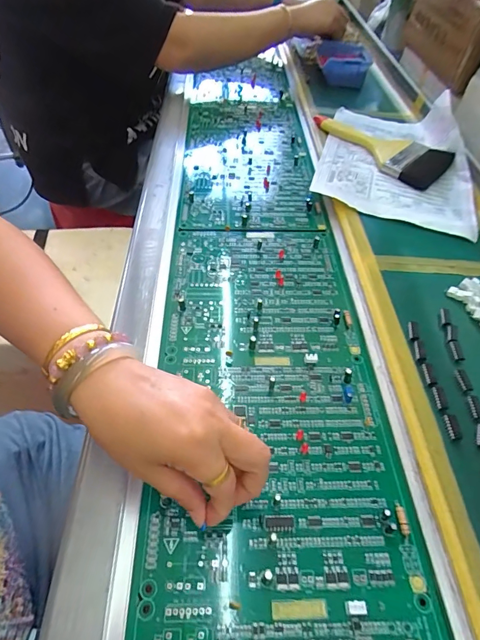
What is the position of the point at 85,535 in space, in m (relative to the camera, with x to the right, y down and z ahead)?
(-0.100, 0.140, 0.256)

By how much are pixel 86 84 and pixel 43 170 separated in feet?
0.747

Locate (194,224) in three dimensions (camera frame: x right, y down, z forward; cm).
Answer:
(-5.5, -11.6, 47.4)

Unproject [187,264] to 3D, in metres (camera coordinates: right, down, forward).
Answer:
(-0.058, -0.062, 0.431)

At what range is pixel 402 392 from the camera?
0.332m

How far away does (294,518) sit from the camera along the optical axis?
0.903 feet

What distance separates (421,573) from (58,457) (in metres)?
0.360

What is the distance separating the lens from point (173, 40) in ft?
2.112

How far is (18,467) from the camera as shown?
400 millimetres

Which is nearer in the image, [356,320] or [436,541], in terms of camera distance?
[436,541]

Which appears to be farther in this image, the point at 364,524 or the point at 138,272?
the point at 138,272

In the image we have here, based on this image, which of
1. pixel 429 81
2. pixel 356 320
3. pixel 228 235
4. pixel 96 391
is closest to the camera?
pixel 96 391

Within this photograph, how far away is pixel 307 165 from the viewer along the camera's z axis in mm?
568

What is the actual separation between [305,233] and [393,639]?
1.234 feet

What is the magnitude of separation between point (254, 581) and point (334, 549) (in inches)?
2.23

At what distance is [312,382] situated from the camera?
34.3cm

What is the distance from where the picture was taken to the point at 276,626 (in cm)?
23.8

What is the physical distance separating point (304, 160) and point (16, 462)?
0.530m

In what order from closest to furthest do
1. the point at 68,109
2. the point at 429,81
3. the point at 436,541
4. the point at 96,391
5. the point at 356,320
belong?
the point at 96,391 < the point at 436,541 < the point at 356,320 < the point at 429,81 < the point at 68,109

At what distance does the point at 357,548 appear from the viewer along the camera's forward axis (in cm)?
26.6

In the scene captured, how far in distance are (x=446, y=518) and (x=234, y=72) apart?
2.816 ft

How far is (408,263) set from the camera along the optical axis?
1.394 ft

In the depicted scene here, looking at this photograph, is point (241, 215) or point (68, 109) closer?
point (241, 215)
